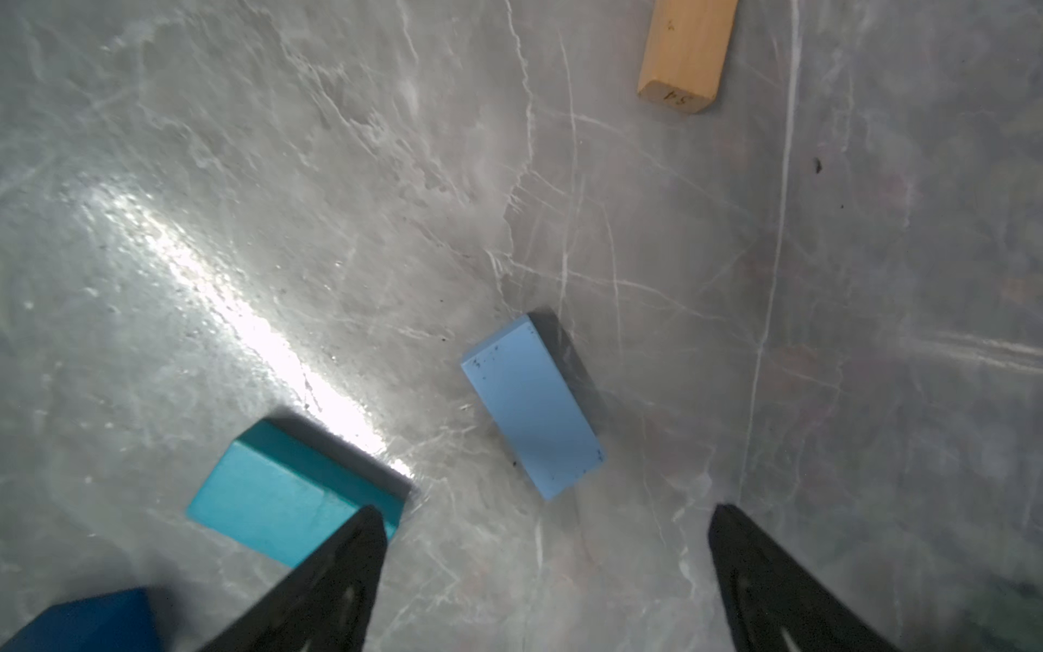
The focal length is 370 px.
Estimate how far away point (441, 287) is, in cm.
13.7
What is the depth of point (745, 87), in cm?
14.6
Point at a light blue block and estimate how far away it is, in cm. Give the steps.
Location: (516, 378)
Edge pixels: (491, 336), (578, 478)
Size in pixels = sqrt((578 - 491)^2 + (478 - 336)^2) = 167 px
Real size ≈ 6.3 cm
Distance = focal length * real size / size in pixels = 370 * 6.3 / 167 = 14.0 cm
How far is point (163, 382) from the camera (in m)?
0.13
